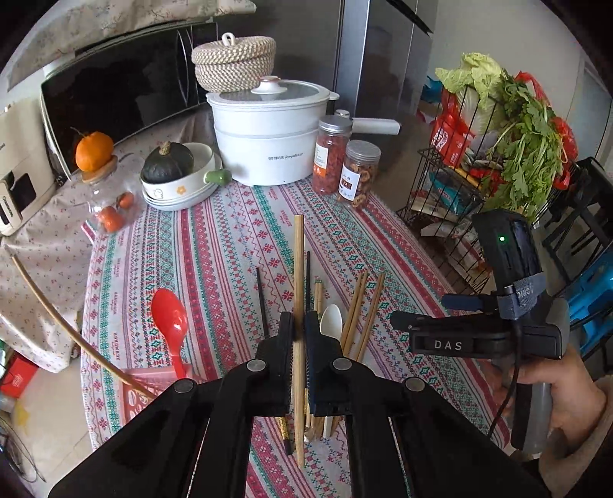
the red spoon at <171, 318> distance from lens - 14.1 cm.
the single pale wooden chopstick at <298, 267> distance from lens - 14.0 cm.
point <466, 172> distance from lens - 35.8 cm.
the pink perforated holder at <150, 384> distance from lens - 15.1 cm.
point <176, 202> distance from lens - 37.2 cm.
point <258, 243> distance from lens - 36.7 cm.
